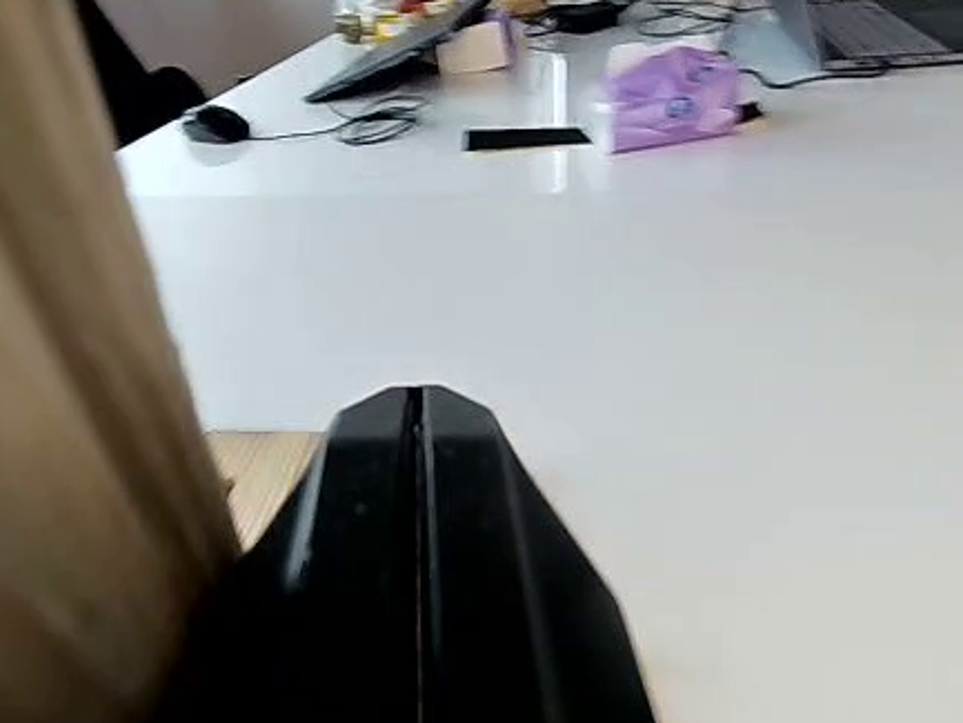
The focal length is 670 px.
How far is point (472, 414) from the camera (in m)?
0.090
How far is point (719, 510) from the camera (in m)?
0.278
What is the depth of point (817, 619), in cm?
23.5
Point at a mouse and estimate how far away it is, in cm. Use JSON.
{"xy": [212, 123], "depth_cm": 83.2}
